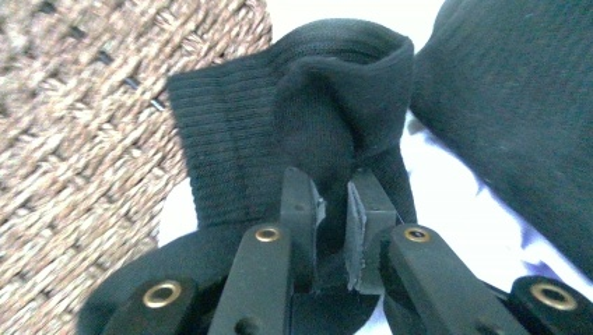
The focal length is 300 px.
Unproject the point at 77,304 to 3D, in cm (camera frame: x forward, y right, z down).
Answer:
(13.3, -9.7, 6.1)

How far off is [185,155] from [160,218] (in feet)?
0.136

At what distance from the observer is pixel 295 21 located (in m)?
0.093

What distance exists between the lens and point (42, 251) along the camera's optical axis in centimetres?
12.6

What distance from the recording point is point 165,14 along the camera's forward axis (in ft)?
0.364

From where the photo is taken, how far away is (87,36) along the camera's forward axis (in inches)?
4.34

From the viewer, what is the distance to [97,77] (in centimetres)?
11.4

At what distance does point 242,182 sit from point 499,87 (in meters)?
0.075

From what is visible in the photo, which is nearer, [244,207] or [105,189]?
[244,207]

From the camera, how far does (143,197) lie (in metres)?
0.125

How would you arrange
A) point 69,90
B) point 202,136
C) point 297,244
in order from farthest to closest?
point 69,90 → point 202,136 → point 297,244

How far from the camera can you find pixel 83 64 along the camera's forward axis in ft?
0.369

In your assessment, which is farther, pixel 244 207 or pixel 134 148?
pixel 134 148

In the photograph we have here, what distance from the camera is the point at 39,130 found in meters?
0.116

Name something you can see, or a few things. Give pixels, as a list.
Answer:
- black sock [308,119]

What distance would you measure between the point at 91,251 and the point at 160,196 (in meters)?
0.039

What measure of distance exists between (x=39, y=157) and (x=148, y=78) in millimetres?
53

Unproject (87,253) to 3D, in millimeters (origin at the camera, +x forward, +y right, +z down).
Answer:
(127, -89, 36)
